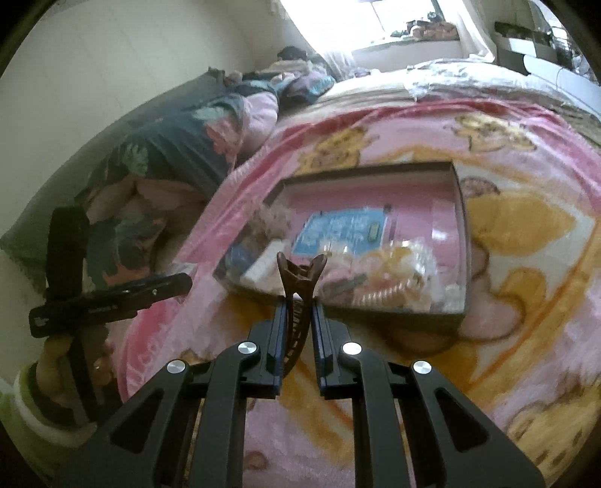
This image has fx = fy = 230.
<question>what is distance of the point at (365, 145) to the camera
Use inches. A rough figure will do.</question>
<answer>Roughly 18 in</answer>
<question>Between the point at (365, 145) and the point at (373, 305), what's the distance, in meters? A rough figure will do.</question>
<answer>Roughly 0.39 m</answer>
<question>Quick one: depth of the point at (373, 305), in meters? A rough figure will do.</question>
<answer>Roughly 0.19 m</answer>
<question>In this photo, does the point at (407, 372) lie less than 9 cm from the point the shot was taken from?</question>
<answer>Yes</answer>
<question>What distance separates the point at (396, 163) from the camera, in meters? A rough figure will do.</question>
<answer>Roughly 0.30 m</answer>
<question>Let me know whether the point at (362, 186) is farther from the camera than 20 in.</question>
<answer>No</answer>
